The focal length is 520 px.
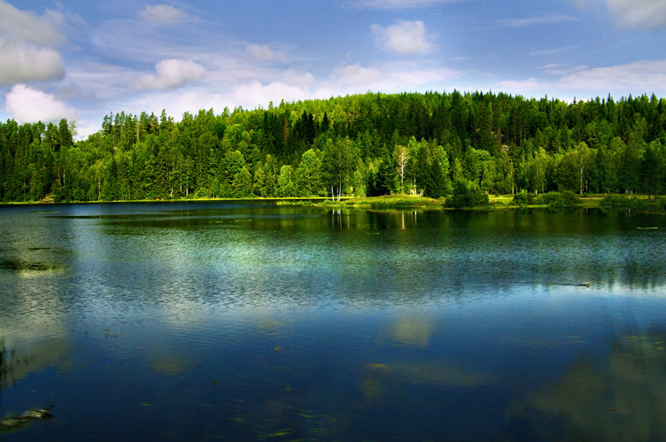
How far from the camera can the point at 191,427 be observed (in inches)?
490

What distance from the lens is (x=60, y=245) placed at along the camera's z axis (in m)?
51.1

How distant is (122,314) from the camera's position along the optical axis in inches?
891

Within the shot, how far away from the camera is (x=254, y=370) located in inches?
637

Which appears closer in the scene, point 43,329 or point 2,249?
point 43,329

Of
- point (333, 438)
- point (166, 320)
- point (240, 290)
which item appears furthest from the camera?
point (240, 290)

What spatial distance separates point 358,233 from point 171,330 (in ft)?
140

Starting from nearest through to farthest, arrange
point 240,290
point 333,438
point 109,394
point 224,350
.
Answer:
1. point 333,438
2. point 109,394
3. point 224,350
4. point 240,290

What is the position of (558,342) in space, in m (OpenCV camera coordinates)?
(8.02, 4.33, 19.52)

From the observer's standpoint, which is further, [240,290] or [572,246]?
[572,246]

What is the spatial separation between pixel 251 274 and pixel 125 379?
17.9 metres

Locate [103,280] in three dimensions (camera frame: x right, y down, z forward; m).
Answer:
(-14.08, 3.64, 31.22)

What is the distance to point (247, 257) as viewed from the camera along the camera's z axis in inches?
1602

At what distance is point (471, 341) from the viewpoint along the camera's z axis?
19.4 m

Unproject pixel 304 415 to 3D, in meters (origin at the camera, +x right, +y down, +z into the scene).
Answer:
(-0.72, 4.81, 13.17)

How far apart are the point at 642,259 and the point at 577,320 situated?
20.9 m

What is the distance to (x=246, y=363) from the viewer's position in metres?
16.8

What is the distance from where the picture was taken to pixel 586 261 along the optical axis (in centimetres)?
3871

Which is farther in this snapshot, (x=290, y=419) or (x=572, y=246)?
(x=572, y=246)

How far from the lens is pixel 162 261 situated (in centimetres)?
3917

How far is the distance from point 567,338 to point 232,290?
16216 mm

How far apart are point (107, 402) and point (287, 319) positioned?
9162 millimetres

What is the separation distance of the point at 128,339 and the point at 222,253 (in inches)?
951
